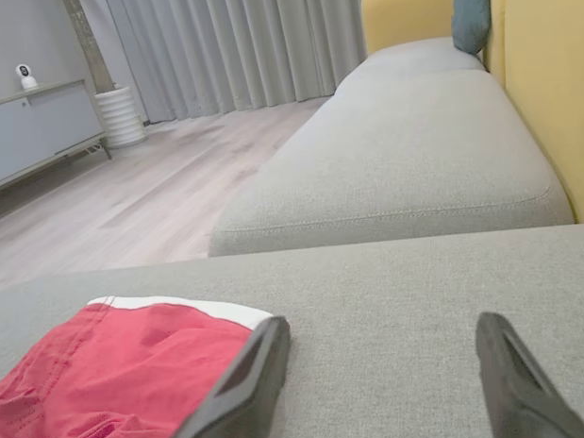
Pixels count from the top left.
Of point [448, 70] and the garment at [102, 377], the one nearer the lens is the garment at [102, 377].
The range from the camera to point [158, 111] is four hundred thirty-one centimetres.
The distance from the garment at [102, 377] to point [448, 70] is one hundred fifty-five centimetres.
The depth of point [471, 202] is sixty-two centimetres.
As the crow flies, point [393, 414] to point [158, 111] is four hundred thirty-two centimetres.
